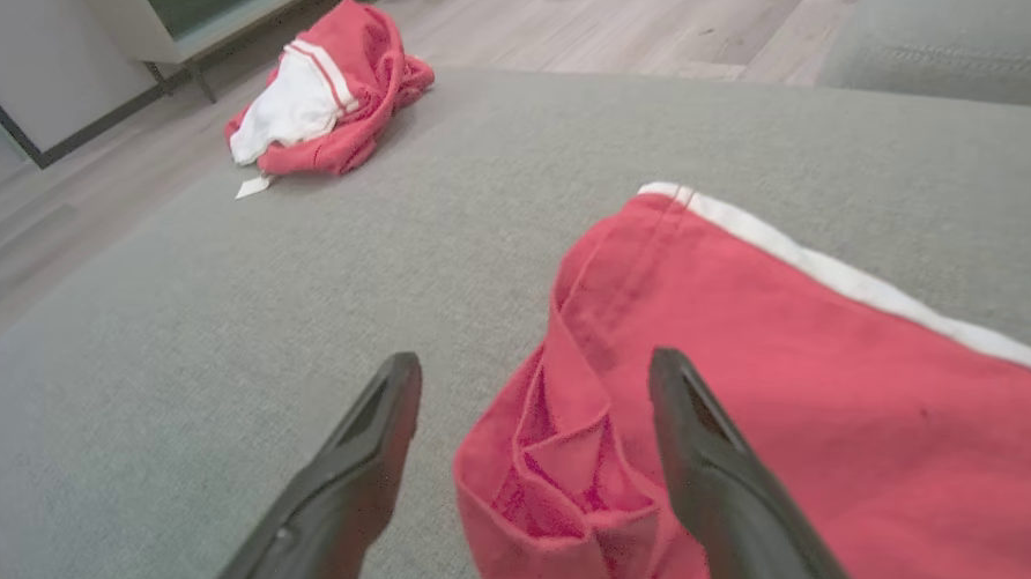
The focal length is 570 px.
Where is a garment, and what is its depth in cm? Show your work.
Location: (347, 78)
Edges: (265, 174), (393, 24)
Span in the image = sqrt((393 - 265)^2 + (174 - 24)^2) = 197 px
Actual span ≈ 15.3 cm
Depth = focal length * actual span / span in the image = 570 * 15.3 / 197 = 44.3 cm
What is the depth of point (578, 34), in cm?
144.3
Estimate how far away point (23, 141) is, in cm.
167.9
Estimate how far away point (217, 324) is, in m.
0.322
